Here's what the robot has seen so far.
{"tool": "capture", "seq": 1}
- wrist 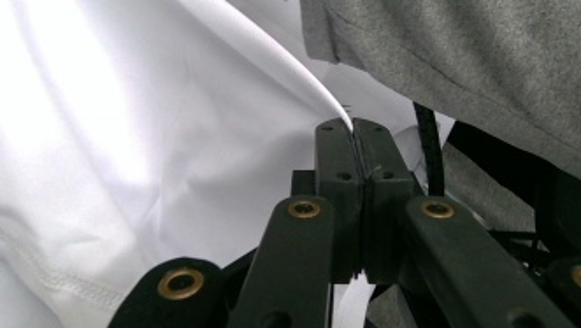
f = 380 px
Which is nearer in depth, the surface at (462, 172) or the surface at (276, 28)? That's the surface at (276, 28).
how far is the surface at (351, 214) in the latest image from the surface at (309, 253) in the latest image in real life That's roughly 0.022 metres.
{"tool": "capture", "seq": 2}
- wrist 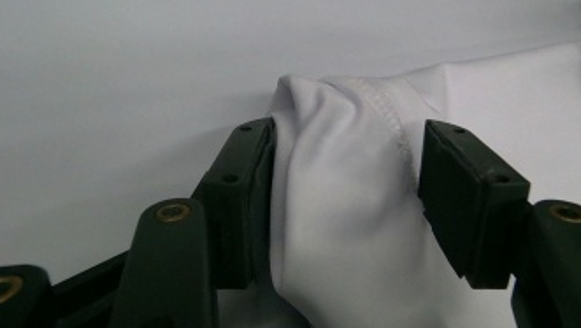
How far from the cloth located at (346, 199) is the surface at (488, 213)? Roughly 0.032 metres in a straight line.
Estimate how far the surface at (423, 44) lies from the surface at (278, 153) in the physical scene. Around 0.087 metres, point to point.
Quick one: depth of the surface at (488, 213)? I'd say 0.073 metres.
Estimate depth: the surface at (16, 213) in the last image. 0.091 metres, roughly.
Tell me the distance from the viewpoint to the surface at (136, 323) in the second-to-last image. The depth is 0.054 metres.
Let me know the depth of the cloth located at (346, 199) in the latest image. The depth is 0.091 metres.
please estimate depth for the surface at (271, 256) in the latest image It's roughly 0.087 metres from the lens.
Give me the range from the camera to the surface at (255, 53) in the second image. Depth: 0.122 metres.
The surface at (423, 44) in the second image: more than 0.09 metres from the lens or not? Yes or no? Yes
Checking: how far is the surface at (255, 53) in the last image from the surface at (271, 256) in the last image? About 0.067 metres, straight-line.
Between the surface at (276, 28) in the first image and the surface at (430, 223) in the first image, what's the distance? Close to 0.223 metres.
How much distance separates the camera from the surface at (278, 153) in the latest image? I'd say 0.096 metres.
